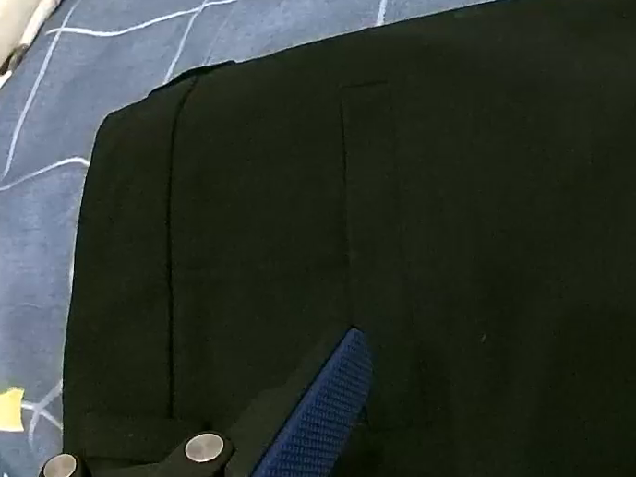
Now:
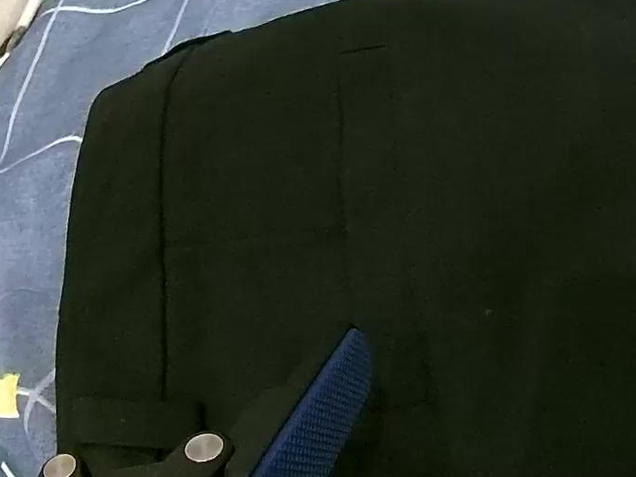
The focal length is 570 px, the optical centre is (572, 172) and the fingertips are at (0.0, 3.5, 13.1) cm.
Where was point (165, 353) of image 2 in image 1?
[172, 372]
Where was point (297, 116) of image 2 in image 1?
[302, 148]
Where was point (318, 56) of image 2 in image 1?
[322, 90]
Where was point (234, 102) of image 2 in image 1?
[240, 132]
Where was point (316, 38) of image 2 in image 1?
[320, 71]
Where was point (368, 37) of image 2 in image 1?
[371, 72]
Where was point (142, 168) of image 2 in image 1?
[150, 193]
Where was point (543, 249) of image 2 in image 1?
[539, 277]
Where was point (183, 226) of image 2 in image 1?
[190, 251]
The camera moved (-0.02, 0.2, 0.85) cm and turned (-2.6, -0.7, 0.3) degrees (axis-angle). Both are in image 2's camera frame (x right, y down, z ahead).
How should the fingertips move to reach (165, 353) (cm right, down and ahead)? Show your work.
Match in image 1: (172, 372)
Lens distortion: significant, but it mostly cancels in the depth
With the camera's turn undone = (172, 372) rotated by (2.6, 0.7, -0.3) degrees = (189, 344)
Shift in x = 189 - 165 = 24 px
Pixels from centre = 189 - 572 = -383 px
Depth = (focal length × move right - pixels from centre × move ahead) / shift = (570 × (-0.02) - (-383) × 0.85) / 24 = (-11.4 - (-325.55)) / 24 = 314.15 / 24 = 13.1 cm
Right of the camera ≈ -12.1 cm
Down from the camera ≈ 5.4 cm
From the fingertips = (right, down, depth) - fingertips = (-12.1, 5.4, 13.1) - (0.0, 3.5, 13.1) = (-12.1, 1.9, 0.0) cm
Between the fingers? no
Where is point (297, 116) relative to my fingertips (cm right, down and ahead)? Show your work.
Match in image 1: (302, 148)
Lens distortion: too large to triangulate
Estimated depth ≈ 16.0 cm
Right of the camera ≈ -8.4 cm
Down from the camera ≈ -1.7 cm
From the fingertips = (right, down, depth) - fingertips = (-8.4, -1.7, 16.0) - (0.0, 3.5, 13.1) = (-8.4, -5.2, 2.9) cm
Between the fingers? no
